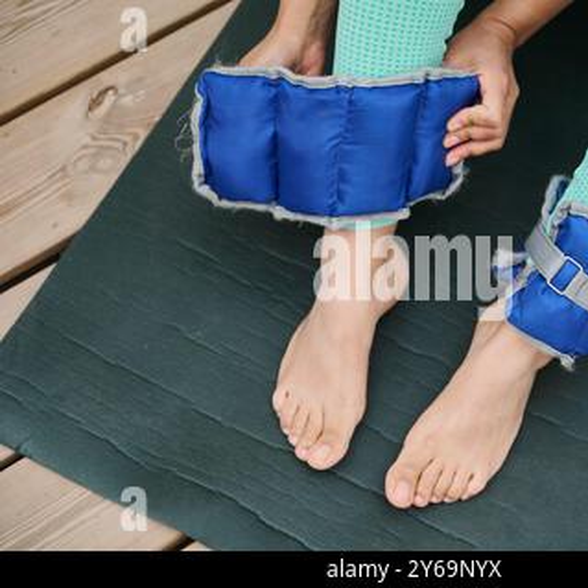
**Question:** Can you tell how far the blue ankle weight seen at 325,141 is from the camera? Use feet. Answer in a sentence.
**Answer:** The camera is separated from the blue ankle weight seen at 325,141 by 4.7 feet.

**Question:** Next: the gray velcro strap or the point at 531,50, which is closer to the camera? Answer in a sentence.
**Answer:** Measured from the camera, the closer of the gray velcro strap and the point at 531,50 is the gray velcro strap.

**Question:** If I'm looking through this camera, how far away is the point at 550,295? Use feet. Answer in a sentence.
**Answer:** The z-distance from the camera to the point at 550,295 is 4.8 feet.

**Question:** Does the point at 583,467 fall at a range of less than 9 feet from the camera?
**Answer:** yes

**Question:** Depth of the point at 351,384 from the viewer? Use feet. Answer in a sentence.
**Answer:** From the viewpoint of this photo, the point at 351,384 is 5.2 feet away.

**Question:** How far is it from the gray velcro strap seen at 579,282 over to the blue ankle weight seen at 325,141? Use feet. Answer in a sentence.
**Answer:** The actual distance between the gray velcro strap seen at 579,282 and the blue ankle weight seen at 325,141 is close to 0.9 feet.

